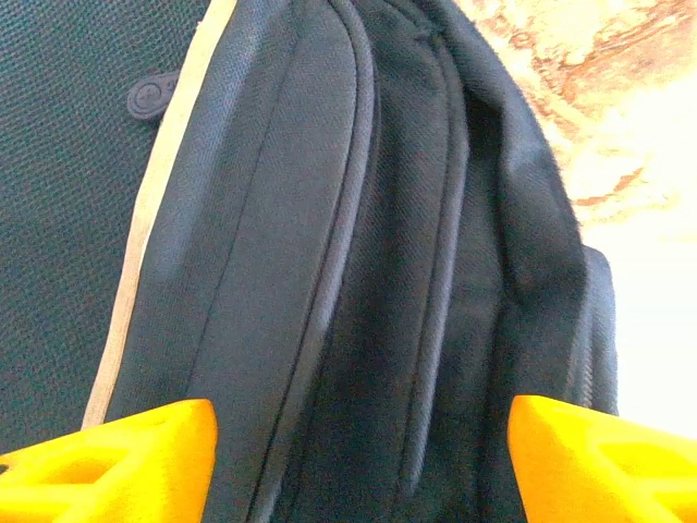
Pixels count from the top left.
<question>Camera-to-pixel column 400, row 86 range? Measure in m. Digits only.</question>
<answer>0.126</answer>
<question>camera to pixel column 167, row 309 distance pls
Measure in m. Digits only.</question>
<answer>0.114</answer>
<question>Distance of pixel column 155, row 253 from the lens? Measure in m. Digits only.</question>
<answer>0.115</answer>
<question>camera to pixel column 461, row 71 distance pls
Measure in m. Digits only.</question>
<answer>0.122</answer>
<question>Which is closer to the camera if you compare pixel column 539, row 463 and pixel column 616, row 25?</question>
<answer>pixel column 539, row 463</answer>
<question>Please give distance of pixel column 539, row 463 from pixel column 252, row 82. Measure in m. Digits only.</question>
<answer>0.115</answer>
<question>From where this photo was taken, how far away is pixel column 252, row 82? Measure in m. Digits only.</question>
<answer>0.119</answer>
